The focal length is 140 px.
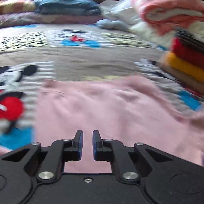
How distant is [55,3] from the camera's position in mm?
925

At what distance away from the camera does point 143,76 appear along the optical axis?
46.0cm

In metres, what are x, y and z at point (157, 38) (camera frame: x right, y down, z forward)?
(0.381, -0.426, 0.851)

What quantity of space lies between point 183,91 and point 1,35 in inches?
39.47

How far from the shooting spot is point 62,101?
0.983ft

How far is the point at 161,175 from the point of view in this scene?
0.061 m

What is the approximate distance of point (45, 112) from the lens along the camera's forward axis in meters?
0.268

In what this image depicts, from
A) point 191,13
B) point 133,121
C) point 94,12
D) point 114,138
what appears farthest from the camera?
point 94,12

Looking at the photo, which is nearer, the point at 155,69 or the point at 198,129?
the point at 198,129

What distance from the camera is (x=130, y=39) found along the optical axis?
833mm

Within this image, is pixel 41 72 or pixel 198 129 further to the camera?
pixel 41 72

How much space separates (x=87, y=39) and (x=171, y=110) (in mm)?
546

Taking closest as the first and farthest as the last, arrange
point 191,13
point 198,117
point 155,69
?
point 198,117 < point 155,69 < point 191,13

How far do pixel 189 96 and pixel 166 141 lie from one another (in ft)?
0.823

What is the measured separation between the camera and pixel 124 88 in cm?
37.4

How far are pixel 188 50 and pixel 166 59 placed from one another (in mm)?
109

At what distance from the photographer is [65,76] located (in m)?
0.381

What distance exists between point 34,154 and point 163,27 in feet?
3.322

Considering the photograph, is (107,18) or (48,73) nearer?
(48,73)

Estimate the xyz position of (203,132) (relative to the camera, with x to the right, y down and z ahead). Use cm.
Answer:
(27.0, 7.8, 29.9)

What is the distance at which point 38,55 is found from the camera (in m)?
0.458

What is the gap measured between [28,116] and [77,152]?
0.200 metres

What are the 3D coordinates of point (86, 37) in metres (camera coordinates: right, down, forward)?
(-0.080, -0.348, 0.715)
